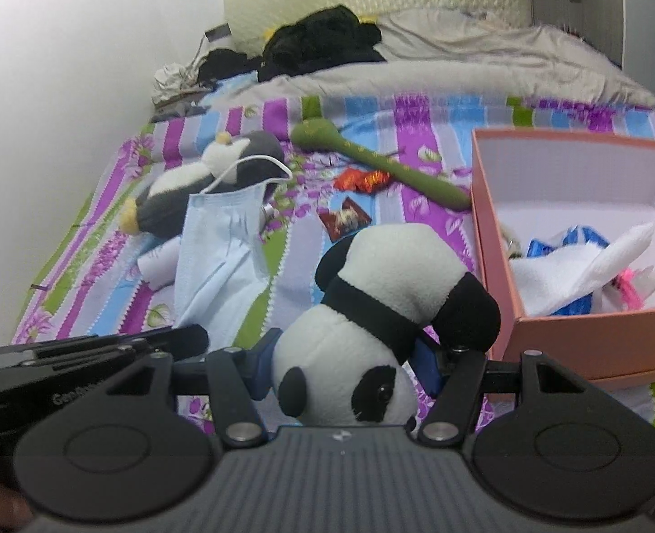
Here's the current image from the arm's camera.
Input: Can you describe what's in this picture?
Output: A black gripper holds a panda plush upside down over a bed with a colourful striped cover, where a face mask, another soft toy, some wrapped sweets, a long green object and an open pink box are lying.
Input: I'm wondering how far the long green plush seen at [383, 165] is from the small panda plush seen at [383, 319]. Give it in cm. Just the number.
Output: 47.8
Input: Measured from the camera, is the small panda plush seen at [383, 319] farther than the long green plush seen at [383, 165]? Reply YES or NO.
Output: NO.
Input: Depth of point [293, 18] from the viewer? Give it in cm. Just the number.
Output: 156.0
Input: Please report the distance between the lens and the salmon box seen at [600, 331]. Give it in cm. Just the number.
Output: 16.8
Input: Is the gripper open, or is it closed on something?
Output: Closed on a plush toy
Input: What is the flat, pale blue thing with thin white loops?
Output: A disposable face mask
